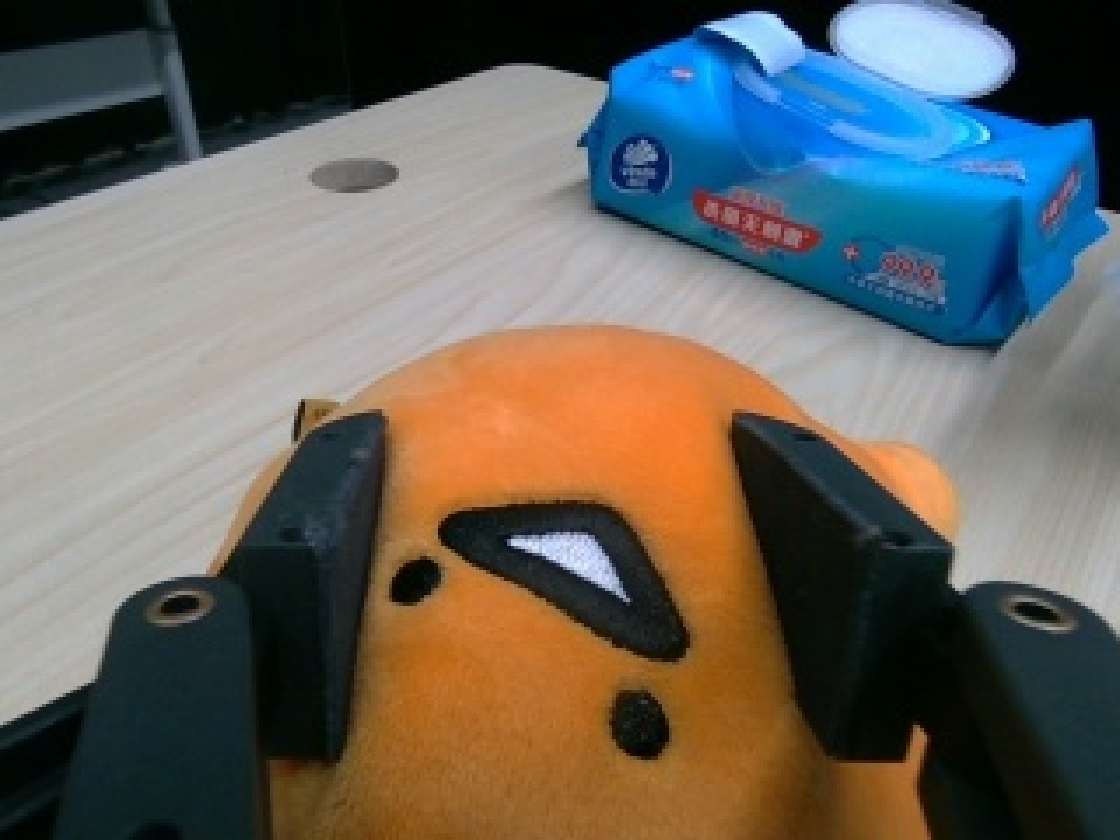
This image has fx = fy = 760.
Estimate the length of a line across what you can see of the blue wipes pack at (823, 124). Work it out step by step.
Actual size ≈ 21.5 cm
Edges: (646, 54), (1098, 233)
Size in the image = √((1098 − 646)² + (233 − 54)²) = 486 px
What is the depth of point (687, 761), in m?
0.075
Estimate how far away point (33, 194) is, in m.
2.017
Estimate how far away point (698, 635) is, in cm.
8.3
